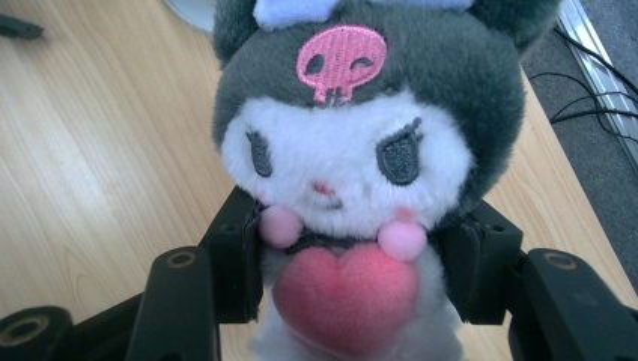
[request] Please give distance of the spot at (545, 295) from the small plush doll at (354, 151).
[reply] About 4.5 cm
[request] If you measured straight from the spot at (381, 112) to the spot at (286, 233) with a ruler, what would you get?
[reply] About 3.7 cm
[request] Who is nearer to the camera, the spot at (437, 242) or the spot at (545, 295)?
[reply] The spot at (545, 295)
